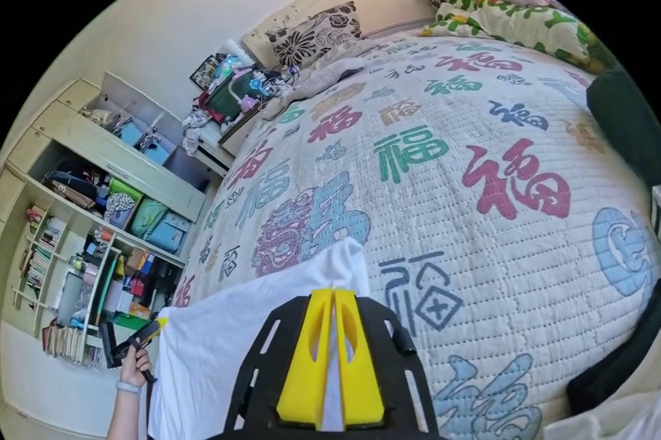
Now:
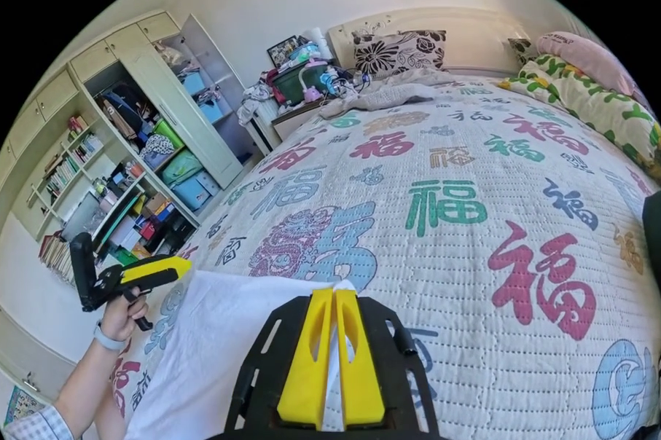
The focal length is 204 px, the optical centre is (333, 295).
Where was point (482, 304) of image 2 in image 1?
[470, 216]
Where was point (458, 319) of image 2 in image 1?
[455, 235]
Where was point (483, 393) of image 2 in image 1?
[501, 284]
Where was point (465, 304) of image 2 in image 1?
[456, 221]
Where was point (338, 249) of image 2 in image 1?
[330, 219]
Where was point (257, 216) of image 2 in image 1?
[242, 224]
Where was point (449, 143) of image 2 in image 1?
[393, 101]
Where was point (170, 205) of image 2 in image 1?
[149, 255]
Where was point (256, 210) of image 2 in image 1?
[239, 220]
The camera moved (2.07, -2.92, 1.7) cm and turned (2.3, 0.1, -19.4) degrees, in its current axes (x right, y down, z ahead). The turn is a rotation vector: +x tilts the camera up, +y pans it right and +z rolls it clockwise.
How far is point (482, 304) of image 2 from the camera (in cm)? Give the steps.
Match in image 1: (470, 216)
Lens distortion: too large to triangulate
Depth ≈ 14.7 cm
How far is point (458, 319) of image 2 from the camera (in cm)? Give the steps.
Match in image 1: (455, 235)
Lens distortion: too large to triangulate
Depth ≈ 15.2 cm
